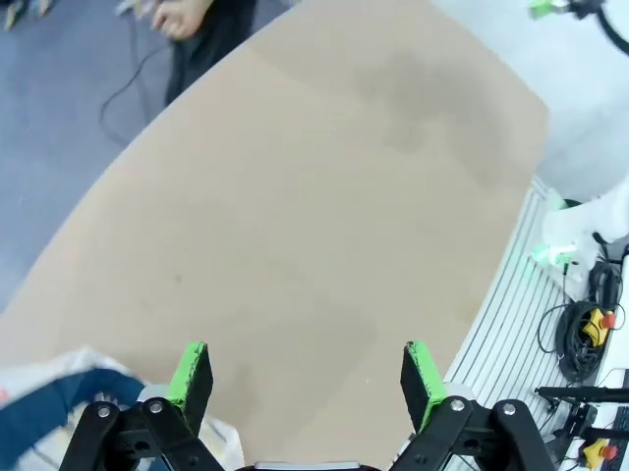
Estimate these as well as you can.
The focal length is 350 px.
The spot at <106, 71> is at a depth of 1325 millimeters.
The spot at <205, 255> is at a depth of 492 millimeters.
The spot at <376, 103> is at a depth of 618 millimeters.
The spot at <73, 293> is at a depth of 429 millimeters.
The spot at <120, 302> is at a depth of 447 millimeters.
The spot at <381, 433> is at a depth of 503 millimeters.
